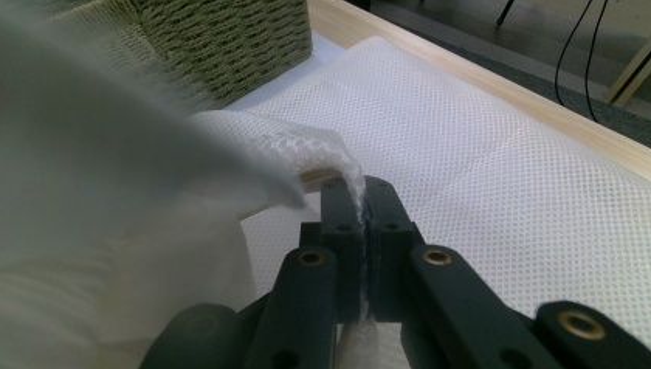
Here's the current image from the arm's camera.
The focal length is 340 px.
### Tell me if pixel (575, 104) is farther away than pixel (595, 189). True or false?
true

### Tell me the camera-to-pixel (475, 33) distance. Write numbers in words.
one hundred fifty-one centimetres

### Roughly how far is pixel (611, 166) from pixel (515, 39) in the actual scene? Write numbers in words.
one hundred fifty centimetres

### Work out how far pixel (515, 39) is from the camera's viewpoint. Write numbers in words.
one hundred forty-six centimetres

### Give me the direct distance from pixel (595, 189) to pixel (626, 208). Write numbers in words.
two centimetres

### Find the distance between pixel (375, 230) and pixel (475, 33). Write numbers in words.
one hundred seventy-three centimetres

